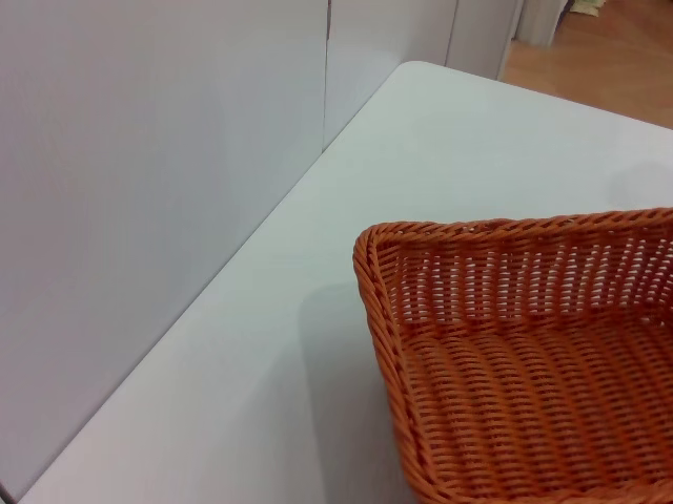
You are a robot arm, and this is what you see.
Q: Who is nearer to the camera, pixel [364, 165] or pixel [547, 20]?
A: pixel [364, 165]
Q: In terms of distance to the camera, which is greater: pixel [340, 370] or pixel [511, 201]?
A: pixel [511, 201]
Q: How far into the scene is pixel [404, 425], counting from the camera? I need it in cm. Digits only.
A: 34.3
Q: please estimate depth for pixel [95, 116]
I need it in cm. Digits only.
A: 33.9
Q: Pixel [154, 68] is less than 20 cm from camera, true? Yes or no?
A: no
